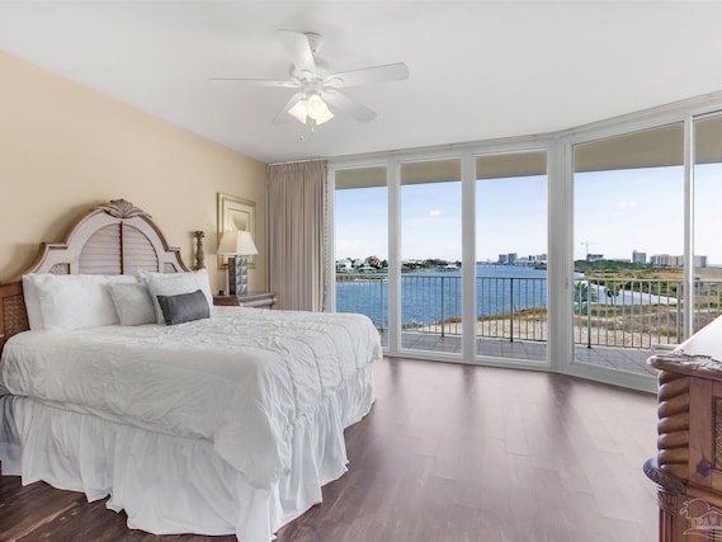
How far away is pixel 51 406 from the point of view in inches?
79.0

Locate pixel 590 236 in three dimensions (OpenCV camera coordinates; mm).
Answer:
(2415, -361, 4053)

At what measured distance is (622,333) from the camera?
440 centimetres

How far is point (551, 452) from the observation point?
2396mm

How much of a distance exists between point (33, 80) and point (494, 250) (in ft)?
14.8

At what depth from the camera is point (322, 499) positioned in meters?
1.89

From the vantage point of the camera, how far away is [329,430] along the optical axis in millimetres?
2179

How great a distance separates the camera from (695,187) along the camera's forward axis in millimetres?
3390

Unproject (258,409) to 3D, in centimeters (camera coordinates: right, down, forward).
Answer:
(-42, 57, 152)

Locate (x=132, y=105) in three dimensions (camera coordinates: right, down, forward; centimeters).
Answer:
(-201, -145, 319)

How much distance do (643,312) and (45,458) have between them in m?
5.33

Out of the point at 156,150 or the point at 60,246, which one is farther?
the point at 156,150

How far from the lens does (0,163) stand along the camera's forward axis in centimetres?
232

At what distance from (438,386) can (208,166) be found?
11.1ft

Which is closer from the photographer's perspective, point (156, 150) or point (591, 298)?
point (156, 150)

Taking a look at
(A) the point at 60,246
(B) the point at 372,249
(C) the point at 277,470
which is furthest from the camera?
(B) the point at 372,249

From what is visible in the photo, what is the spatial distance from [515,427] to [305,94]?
108 inches

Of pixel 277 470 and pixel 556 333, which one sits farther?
pixel 556 333

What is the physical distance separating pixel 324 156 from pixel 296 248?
4.11 feet

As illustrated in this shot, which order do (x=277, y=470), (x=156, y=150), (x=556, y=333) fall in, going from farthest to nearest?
(x=556, y=333)
(x=156, y=150)
(x=277, y=470)

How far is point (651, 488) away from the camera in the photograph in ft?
6.63

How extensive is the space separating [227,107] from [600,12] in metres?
2.73

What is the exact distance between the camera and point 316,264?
4912 millimetres
